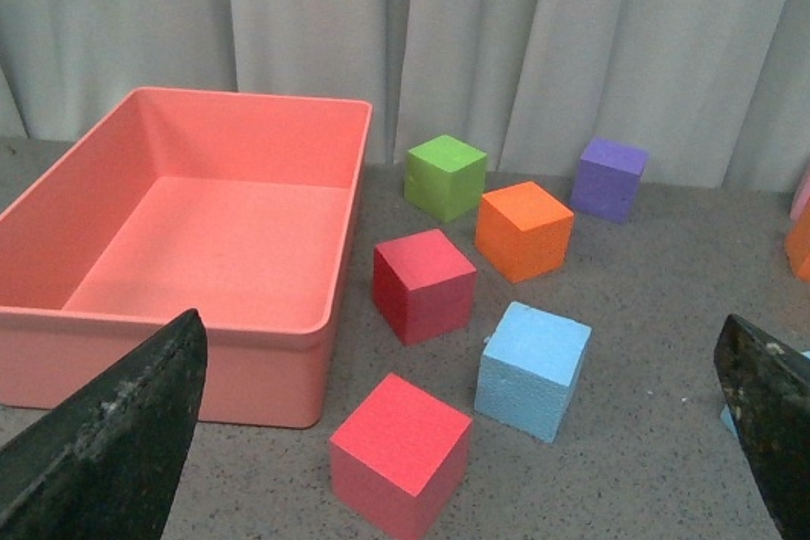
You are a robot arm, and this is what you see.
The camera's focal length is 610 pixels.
If the red cube located at x=398, y=450 and the light sky-blue foam cube located at x=531, y=362 traded places, would the light sky-blue foam cube located at x=531, y=362 then be on the left or right of the red cube located at x=398, y=450 in the photo?
=> Left.
If a vertical crop line were drawn between the red cube located at x=398, y=450 and the light sky-blue foam cube located at x=531, y=362, which side, left or right, should you keep to retain the red cube located at x=398, y=450?
=> Left.
